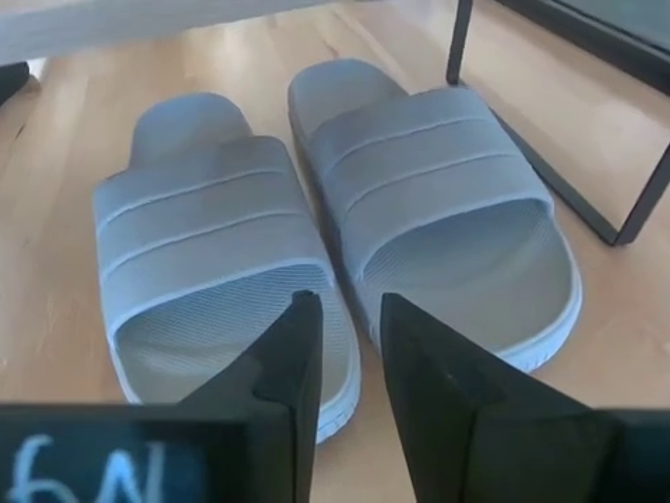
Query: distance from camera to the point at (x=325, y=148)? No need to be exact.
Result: 8 in
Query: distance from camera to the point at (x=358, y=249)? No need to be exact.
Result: 7 in
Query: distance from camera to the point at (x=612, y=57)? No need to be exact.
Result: 14 in
